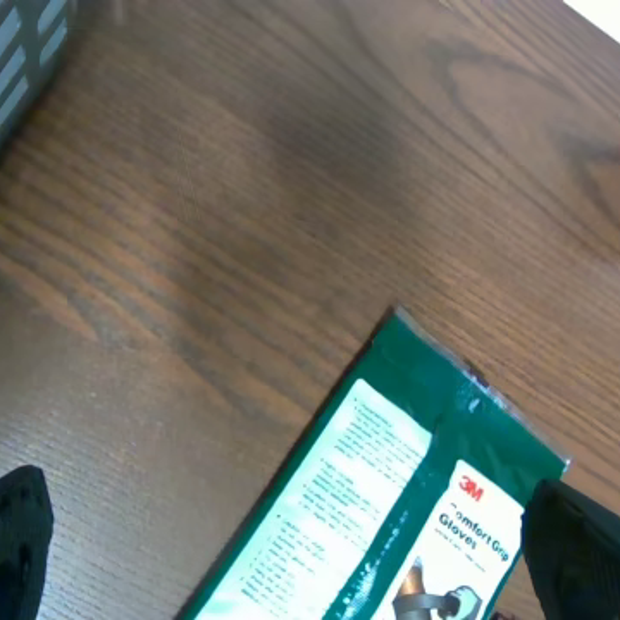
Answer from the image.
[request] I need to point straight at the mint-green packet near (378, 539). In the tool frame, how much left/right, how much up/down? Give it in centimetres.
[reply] Right 4.2 centimetres and down 14.9 centimetres.
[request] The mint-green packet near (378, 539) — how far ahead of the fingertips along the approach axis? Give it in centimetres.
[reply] 12.5 centimetres.
